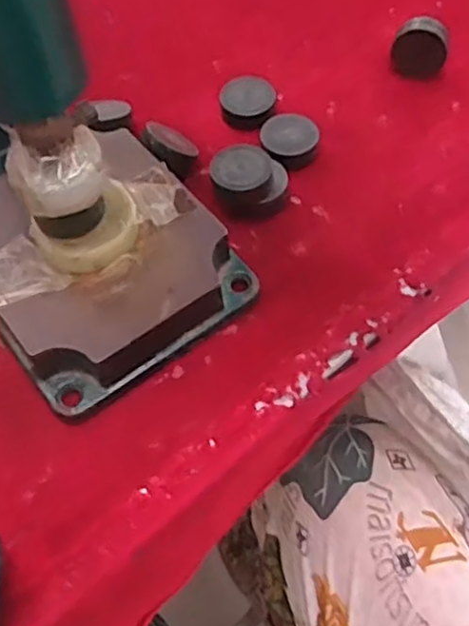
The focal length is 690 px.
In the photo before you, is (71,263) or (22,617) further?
(71,263)

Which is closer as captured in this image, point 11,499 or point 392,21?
point 11,499

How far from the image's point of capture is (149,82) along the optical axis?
44.1cm

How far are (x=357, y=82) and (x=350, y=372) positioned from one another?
0.204 metres

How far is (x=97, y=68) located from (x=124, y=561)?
309 mm

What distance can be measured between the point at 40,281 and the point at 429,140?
0.780 ft

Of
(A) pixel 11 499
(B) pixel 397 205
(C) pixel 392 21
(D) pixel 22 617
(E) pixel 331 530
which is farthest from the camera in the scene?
(C) pixel 392 21

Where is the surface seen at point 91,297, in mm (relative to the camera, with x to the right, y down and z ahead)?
(-66, -7, 317)

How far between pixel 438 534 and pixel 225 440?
0.555 feet

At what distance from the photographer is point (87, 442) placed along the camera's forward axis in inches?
12.36

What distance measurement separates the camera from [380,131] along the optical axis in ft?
1.357

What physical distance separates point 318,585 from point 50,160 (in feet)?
0.986

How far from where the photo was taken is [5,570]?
10.84 inches

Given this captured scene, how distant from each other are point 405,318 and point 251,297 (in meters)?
0.077

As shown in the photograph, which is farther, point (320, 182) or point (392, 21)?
point (392, 21)

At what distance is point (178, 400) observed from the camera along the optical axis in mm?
321

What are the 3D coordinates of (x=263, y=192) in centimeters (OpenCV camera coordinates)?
(1.6, -6.5, 37.4)

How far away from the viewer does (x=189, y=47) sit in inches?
18.22

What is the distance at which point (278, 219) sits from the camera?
0.379 meters

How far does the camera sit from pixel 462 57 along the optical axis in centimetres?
44.3

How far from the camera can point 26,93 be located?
0.247 metres

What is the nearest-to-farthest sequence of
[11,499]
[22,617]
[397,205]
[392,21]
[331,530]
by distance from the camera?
[22,617], [11,499], [397,205], [331,530], [392,21]

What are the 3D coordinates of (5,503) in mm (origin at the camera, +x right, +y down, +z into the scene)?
(-99, 83, 296)
